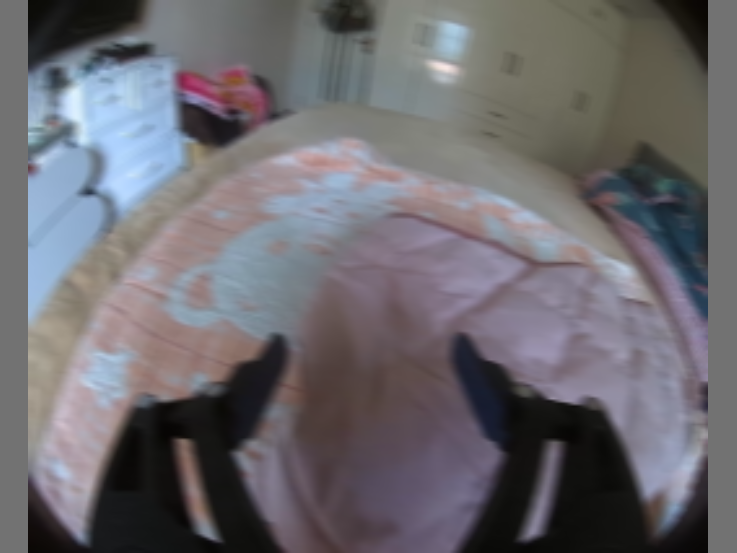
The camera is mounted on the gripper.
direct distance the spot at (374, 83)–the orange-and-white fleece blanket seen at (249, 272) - 2.38 m.
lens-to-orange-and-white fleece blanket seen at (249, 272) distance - 0.26 m.
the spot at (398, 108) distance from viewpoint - 2.06 m.
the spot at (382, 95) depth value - 1.99 m.
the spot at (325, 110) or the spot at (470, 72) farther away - The spot at (470, 72).
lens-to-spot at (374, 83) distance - 1.93 m.
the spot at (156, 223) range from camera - 0.29 m.
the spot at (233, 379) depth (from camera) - 0.07 m.
